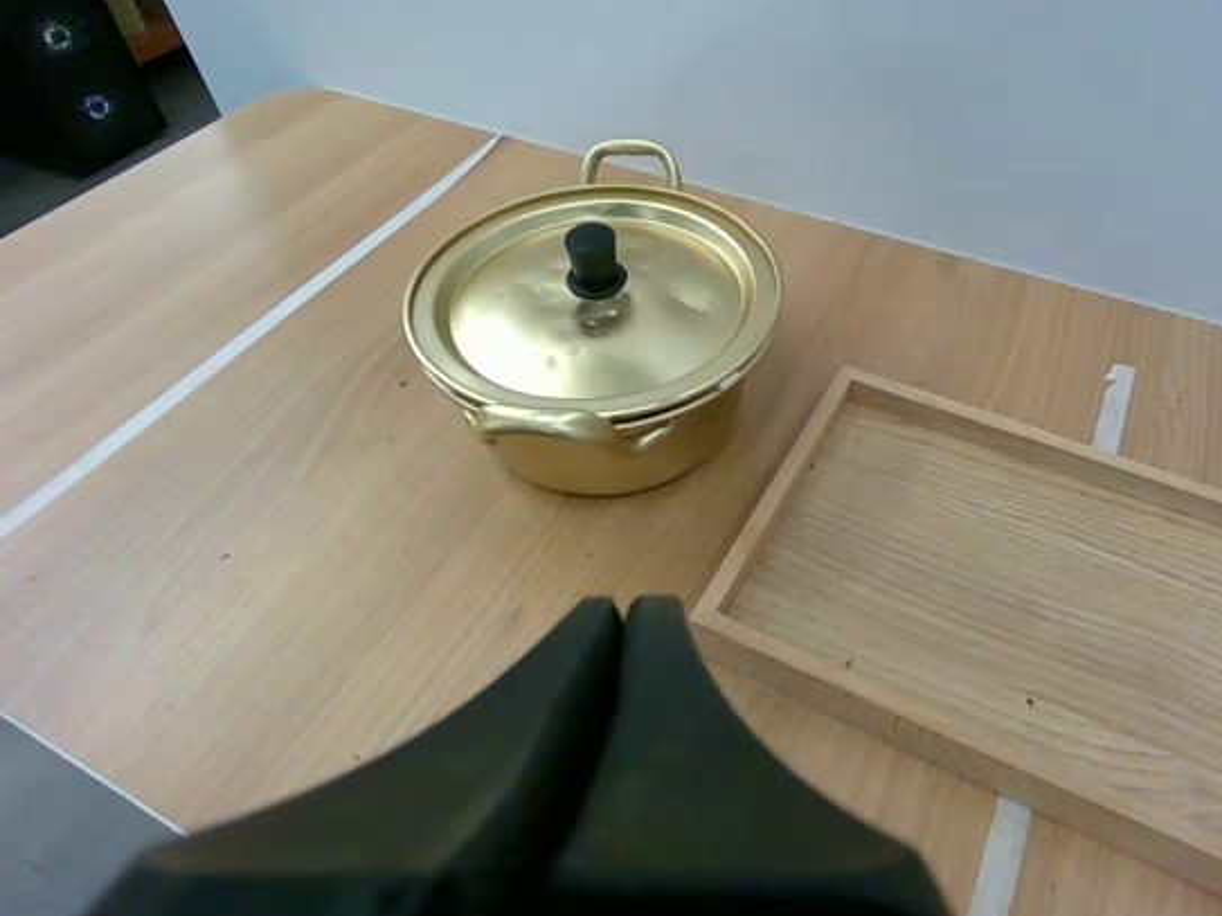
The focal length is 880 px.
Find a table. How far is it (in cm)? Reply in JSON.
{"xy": [271, 507], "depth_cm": 40.4}
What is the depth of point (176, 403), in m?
0.45
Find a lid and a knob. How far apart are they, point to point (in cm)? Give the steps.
Lid: at (644, 316), depth ≈ 38.6 cm
Knob: at (597, 259), depth ≈ 37.9 cm
Gap in the image plane ≈ 3.1 cm
Depth gap = 38.6 − 37.9 = 0.7 cm
Distance = √(gap in the image plane² + depth gap²) = √(3.1² + 0.7²) = 3.2 cm
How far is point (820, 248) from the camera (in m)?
0.55
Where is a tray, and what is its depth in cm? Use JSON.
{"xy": [1081, 615], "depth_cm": 35.2}
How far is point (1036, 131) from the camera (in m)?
0.47
